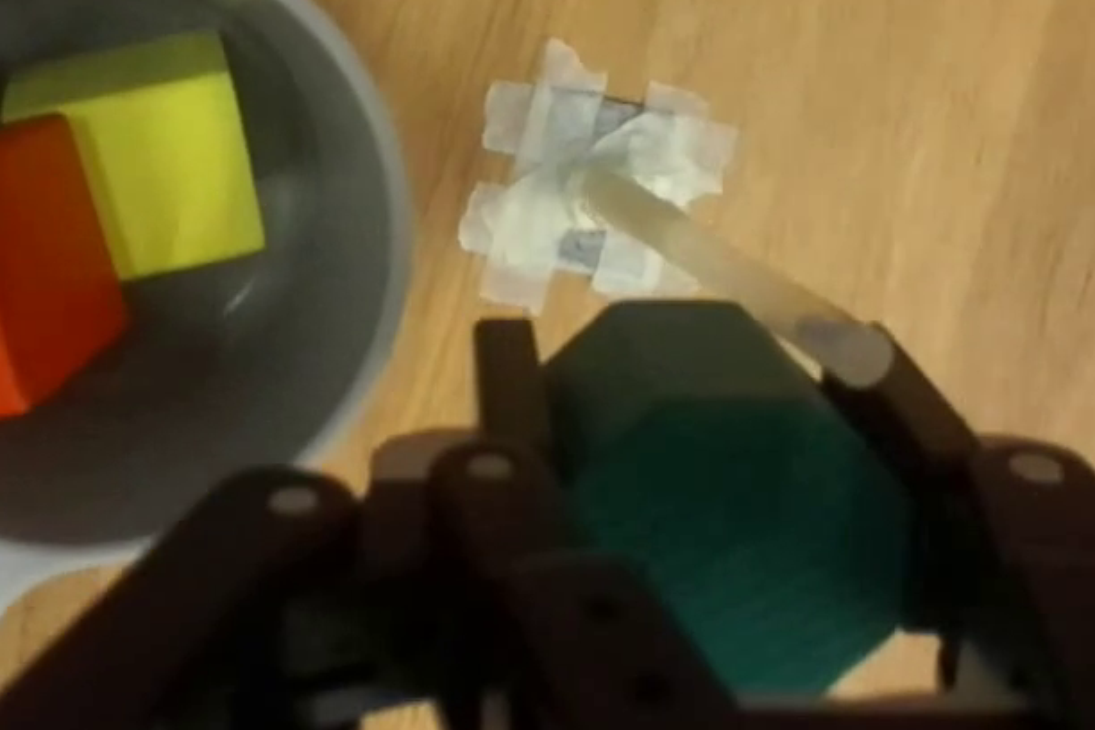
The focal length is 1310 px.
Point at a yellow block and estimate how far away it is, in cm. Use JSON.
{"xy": [145, 99], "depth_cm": 19.0}
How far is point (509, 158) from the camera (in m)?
0.24
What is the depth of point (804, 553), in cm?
13.4
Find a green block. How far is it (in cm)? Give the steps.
Pixel: (734, 492)
Endpoints: (583, 331), (873, 648)
Span in pixels = √((873 − 583)² + (648 − 331)²) = 430 px
Physical span ≈ 4.7 cm
Distance = focal length × physical span / span in pixels = 1310 × 4.7 / 430 = 14.3 cm
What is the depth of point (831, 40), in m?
0.24
